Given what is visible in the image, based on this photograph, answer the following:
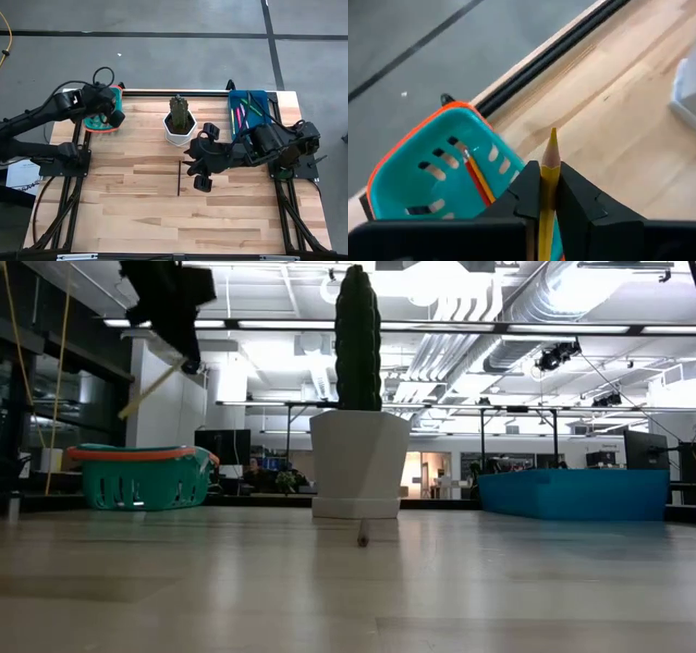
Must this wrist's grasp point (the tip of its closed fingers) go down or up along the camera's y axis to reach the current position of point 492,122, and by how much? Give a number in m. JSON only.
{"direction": "up", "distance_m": 0.034}

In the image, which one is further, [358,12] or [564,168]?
[358,12]

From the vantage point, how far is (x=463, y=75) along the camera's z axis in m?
1.545

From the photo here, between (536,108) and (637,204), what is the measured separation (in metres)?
0.200

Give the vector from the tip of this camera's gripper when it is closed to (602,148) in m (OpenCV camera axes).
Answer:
(0.102, 0.006, 0.225)

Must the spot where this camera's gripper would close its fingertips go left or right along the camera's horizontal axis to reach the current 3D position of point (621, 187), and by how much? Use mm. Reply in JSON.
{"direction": "right", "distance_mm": 121}

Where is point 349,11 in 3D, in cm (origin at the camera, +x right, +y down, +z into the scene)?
(-147.3, -101.7, 203.9)

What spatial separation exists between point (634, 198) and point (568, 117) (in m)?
0.145

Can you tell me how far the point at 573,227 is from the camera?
2.87 inches

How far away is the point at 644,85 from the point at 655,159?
11.6 centimetres

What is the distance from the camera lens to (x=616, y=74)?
14.52 inches

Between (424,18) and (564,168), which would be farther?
(424,18)

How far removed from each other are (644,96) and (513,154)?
22.6 cm

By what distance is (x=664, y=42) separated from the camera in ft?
1.216

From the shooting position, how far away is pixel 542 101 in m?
0.382

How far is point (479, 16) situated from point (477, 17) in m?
0.012

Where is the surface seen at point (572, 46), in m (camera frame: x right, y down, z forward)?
(0.087, -0.145, 0.402)

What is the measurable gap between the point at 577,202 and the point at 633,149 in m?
0.292

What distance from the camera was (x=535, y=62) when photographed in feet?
1.296

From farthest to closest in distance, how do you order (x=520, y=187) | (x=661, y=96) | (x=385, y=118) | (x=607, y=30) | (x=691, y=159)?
(x=385, y=118) > (x=607, y=30) > (x=661, y=96) > (x=691, y=159) > (x=520, y=187)

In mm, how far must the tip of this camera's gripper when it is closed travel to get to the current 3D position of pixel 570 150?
241

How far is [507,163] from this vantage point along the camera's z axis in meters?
0.354

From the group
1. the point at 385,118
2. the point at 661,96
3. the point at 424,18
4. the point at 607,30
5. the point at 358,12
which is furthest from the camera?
the point at 358,12

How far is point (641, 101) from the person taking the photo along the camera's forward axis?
34.6cm

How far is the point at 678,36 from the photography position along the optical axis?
368 millimetres

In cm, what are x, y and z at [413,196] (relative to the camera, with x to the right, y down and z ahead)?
(-15.0, 9.2, 32.8)
